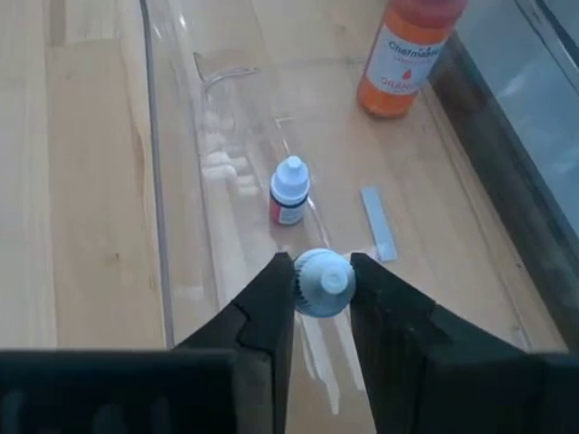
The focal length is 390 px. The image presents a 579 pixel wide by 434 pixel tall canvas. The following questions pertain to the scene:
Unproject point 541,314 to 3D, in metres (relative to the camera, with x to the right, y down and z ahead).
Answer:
(0.123, 0.048, 0.191)

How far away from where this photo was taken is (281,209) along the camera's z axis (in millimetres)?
183

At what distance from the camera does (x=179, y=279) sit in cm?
18.7

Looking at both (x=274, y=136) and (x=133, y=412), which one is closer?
(x=133, y=412)

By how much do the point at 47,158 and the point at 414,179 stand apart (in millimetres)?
201

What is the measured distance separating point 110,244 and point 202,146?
70mm

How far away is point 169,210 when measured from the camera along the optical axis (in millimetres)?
200

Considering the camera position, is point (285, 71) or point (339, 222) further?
point (285, 71)

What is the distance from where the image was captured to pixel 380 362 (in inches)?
3.26

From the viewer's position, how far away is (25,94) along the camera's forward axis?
22.2 centimetres

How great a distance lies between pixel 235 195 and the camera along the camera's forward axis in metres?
0.205

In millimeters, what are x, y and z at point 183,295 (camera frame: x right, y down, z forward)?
(-50, 37, 184)

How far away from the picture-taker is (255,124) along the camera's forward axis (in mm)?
223

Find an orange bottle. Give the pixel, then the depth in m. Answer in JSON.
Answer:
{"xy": [411, 54], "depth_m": 0.191}

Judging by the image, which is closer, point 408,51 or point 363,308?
point 363,308

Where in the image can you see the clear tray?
[156, 181]

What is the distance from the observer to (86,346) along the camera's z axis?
0.172 meters

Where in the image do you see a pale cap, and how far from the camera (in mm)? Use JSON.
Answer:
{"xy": [323, 281], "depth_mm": 94}

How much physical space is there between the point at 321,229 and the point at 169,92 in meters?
0.122

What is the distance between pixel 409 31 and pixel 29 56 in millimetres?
222
